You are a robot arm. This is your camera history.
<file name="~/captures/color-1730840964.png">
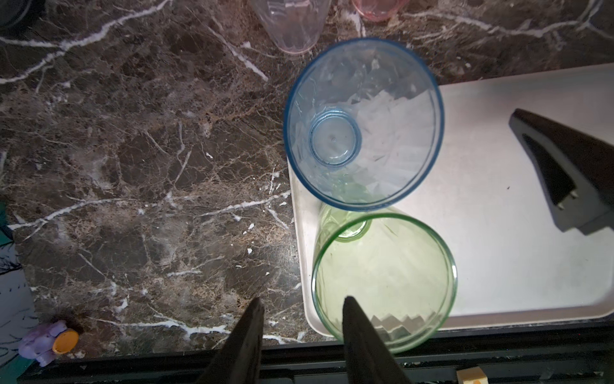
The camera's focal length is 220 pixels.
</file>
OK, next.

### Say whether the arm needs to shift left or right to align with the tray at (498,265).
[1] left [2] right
[2] right

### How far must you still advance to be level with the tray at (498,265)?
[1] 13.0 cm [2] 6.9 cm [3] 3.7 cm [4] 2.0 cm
[1] 13.0 cm

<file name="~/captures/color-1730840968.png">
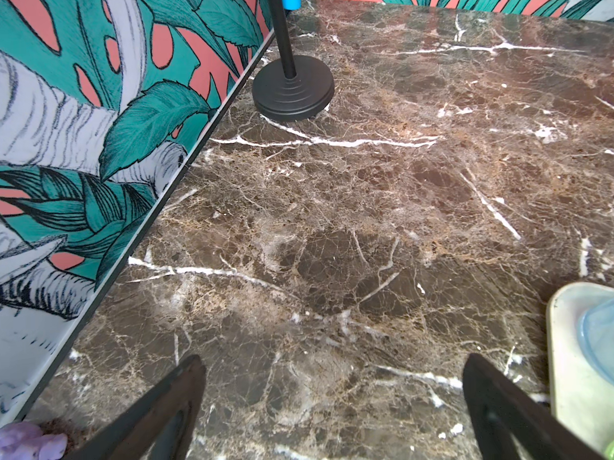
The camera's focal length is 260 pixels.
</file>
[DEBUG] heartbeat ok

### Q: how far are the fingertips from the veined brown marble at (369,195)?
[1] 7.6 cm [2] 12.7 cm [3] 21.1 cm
[3] 21.1 cm

